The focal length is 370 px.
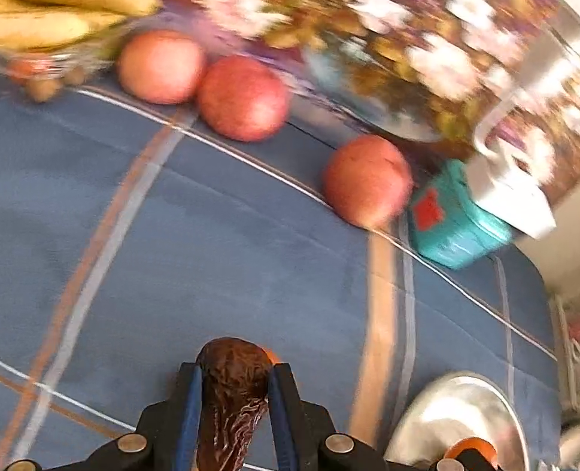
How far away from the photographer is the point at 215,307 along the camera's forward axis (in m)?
0.221

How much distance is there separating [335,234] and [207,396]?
21.6 cm

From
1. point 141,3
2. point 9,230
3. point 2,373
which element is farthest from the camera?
point 141,3

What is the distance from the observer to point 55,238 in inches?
7.48

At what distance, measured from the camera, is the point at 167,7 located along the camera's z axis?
287 mm

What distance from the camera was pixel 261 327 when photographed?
0.753 ft

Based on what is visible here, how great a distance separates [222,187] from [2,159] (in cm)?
16.6

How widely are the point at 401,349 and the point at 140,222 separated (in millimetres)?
219

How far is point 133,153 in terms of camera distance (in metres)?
0.250

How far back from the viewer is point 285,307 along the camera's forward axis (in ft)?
0.806

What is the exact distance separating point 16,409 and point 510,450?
41.4 cm

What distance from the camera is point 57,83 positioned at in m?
0.231

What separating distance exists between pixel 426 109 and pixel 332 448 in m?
0.346

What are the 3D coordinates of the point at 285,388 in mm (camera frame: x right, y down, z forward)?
(0, 43, 98)

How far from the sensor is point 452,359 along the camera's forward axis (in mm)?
304

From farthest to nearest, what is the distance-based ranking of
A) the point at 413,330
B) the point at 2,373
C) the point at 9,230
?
the point at 413,330 > the point at 9,230 > the point at 2,373

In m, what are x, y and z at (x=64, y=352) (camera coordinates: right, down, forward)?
(-0.120, 0.061, 0.162)

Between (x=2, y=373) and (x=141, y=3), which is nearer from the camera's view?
(x=2, y=373)

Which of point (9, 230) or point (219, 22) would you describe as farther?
point (219, 22)

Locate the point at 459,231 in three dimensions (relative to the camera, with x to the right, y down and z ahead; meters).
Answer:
(0.164, -0.007, 0.326)

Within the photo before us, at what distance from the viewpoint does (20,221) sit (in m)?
0.183

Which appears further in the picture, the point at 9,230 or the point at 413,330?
the point at 413,330

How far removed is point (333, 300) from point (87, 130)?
226mm
